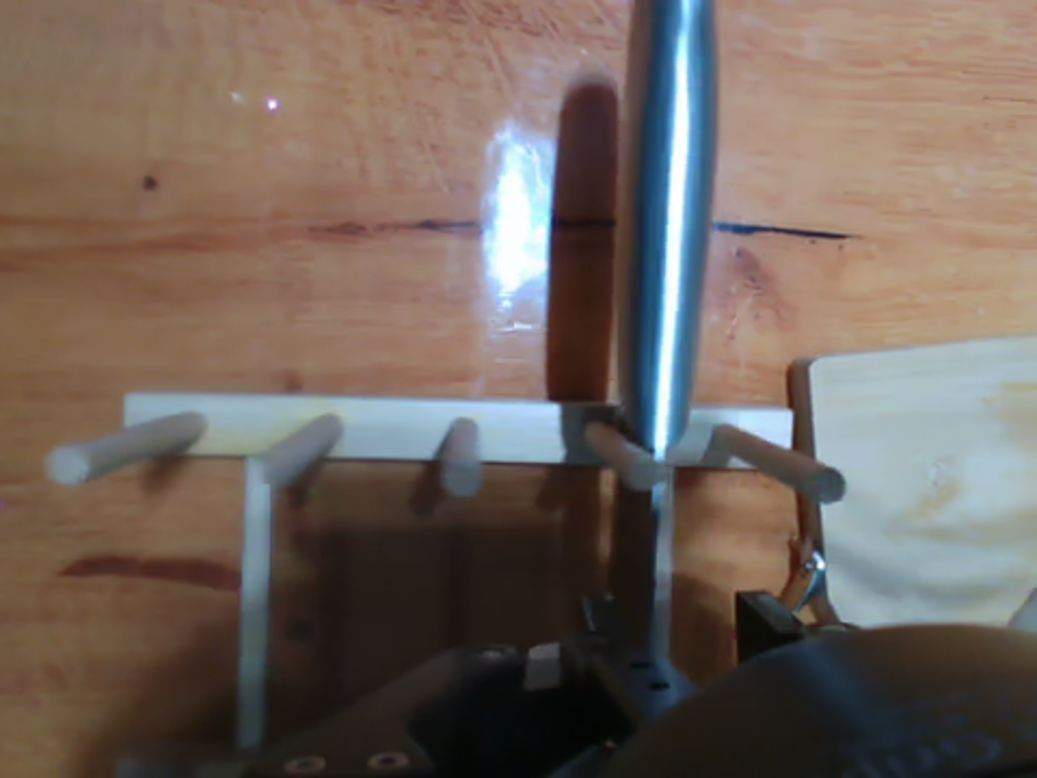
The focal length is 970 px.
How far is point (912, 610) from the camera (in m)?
0.320
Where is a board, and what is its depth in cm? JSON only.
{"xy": [1003, 441], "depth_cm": 31.9}
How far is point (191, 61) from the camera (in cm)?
32.1
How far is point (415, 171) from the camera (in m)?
0.325
